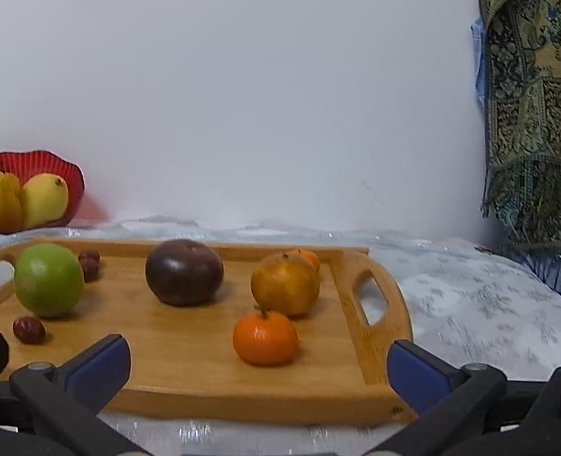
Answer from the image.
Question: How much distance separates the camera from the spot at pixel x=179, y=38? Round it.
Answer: 0.68 m

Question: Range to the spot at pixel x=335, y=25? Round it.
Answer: 0.68 m

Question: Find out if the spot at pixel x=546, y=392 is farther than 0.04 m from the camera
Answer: Yep

